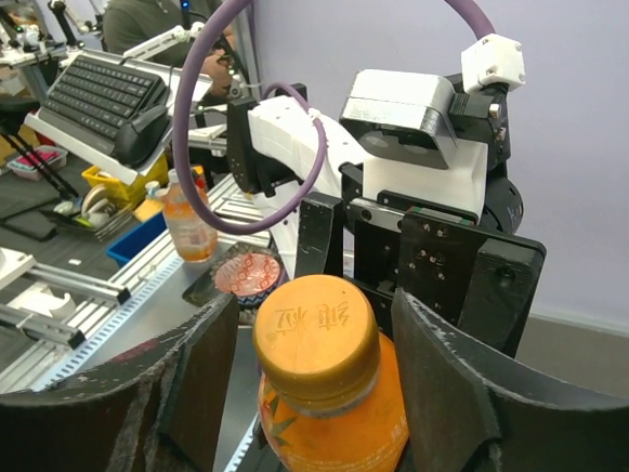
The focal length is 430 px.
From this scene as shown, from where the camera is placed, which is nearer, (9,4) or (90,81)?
(90,81)

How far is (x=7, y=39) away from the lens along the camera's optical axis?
272.5cm

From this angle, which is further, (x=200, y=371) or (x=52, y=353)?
(x=52, y=353)

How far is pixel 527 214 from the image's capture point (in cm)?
71.3

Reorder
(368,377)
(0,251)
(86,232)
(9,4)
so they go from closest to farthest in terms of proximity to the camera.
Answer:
(368,377), (0,251), (86,232), (9,4)

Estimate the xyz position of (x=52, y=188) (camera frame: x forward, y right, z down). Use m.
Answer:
(3.010, -1.840, -0.331)

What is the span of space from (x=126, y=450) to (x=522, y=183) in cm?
73.8

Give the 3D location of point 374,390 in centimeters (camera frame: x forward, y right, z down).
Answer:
(14.6, 2.1, 5.4)

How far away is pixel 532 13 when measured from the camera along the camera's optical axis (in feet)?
1.822

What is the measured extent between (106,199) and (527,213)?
240.5cm

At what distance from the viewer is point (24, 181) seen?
315.3 centimetres

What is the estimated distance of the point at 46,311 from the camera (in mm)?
847

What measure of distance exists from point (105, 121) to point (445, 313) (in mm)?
652

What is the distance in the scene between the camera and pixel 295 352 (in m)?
0.128

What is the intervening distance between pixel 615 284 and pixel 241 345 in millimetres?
660

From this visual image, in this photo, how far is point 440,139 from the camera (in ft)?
0.530

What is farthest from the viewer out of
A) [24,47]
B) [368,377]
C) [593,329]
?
[24,47]

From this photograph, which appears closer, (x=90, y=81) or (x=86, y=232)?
(x=90, y=81)

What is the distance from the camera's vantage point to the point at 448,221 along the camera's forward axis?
0.594 ft

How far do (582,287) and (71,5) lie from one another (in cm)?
371.4

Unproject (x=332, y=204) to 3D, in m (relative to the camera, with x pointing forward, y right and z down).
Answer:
(0.201, 0.009, -0.015)

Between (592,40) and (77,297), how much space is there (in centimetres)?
100.5

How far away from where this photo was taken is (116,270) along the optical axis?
2.194 m
